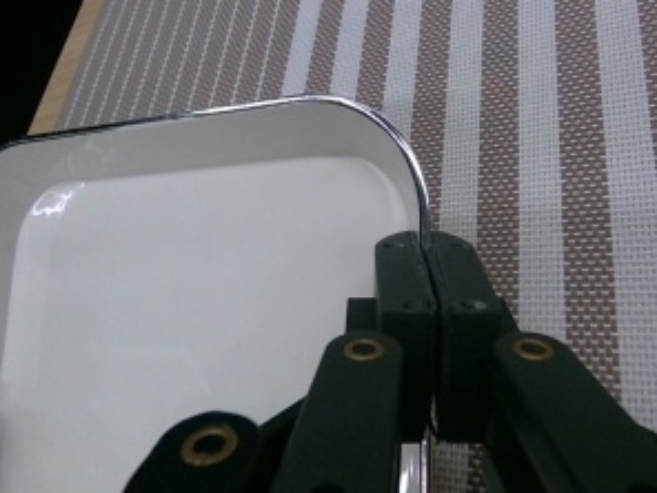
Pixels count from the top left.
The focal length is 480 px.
Find the distance between the tray at <187, 287> and the camera. [millimeters] -> 149
Tell me the distance from the viewpoint to the spot at <218, 94>. [millimeters] -> 211
Guess how far the spot at <65, 385> is from the lens. [millimeters] -> 160
the depth at the spot at <127, 67>? [millimeters] -> 255
If you measured straight from the spot at <127, 67> to the tray at <187, 287> with a ruler, what would you get? [millimeters] -> 159
Next, the distance between the spot at <127, 389> and the spot at <527, 240>. [millimeters] -> 121
Identify the one closer to the camera: the spot at <527, 240> or the spot at <431, 152>. -> spot at <527, 240>
